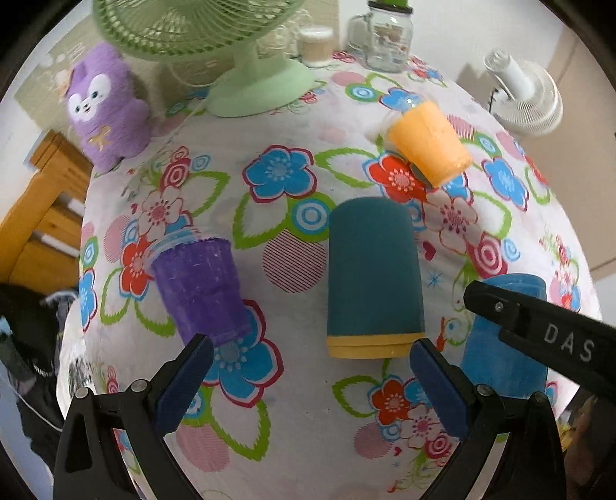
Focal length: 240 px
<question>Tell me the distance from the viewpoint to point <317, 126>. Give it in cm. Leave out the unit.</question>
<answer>25.1</answer>
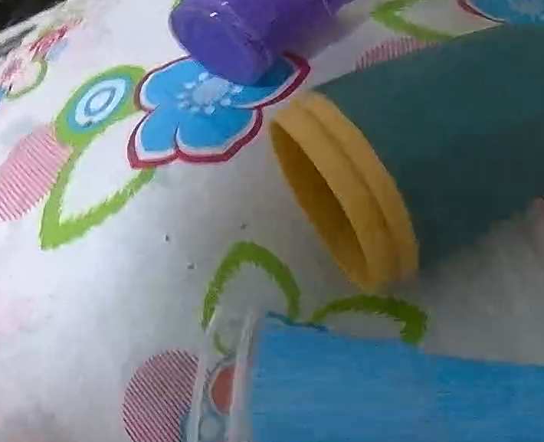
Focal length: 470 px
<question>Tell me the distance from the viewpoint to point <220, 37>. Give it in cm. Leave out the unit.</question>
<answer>19.5</answer>
